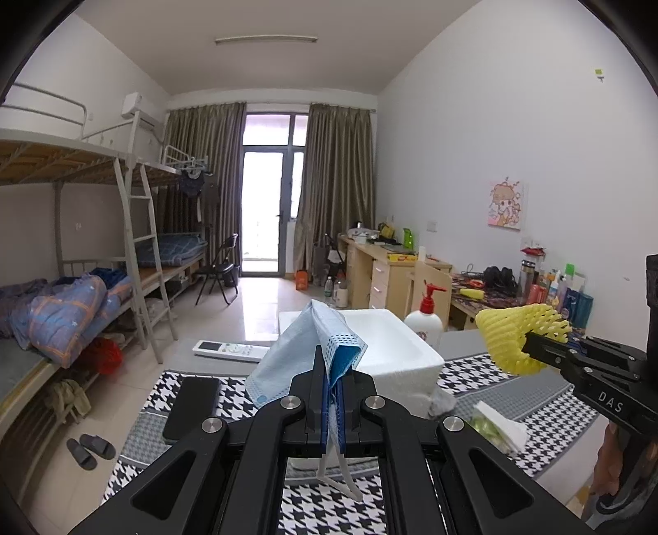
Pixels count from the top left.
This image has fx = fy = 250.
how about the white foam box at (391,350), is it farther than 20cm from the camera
yes
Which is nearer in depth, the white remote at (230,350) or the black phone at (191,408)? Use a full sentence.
The nearer to the camera, of the white remote at (230,350) and the black phone at (191,408), is the black phone.
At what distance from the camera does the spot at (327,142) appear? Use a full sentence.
From the viewpoint of this photo, the spot at (327,142) is 325cm away.
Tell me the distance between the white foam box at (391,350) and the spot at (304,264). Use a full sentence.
Measured in 3D, the distance from the white foam box at (391,350) to the spot at (304,264) is 338cm.
